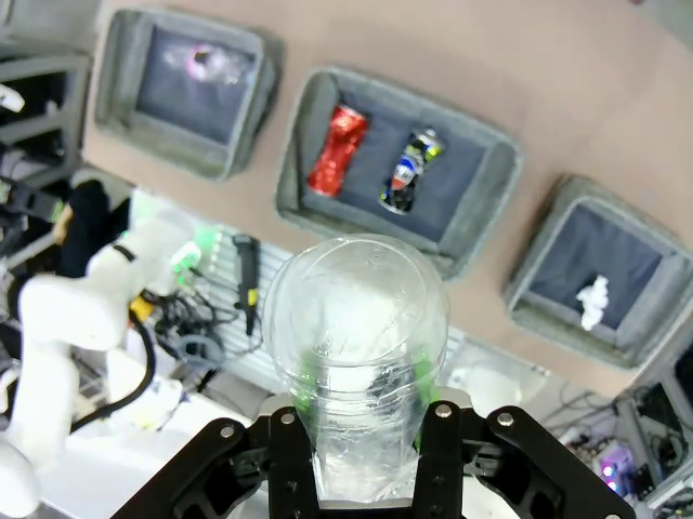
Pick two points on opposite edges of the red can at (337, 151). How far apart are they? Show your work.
True span ≈ 4.0 cm
Endpoints: (324, 146), (351, 157)
Span in pixels = √((351 - 324)² + (157 - 146)²) = 29 px
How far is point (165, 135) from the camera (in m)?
0.601
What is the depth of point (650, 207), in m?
0.473
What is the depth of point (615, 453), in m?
1.749
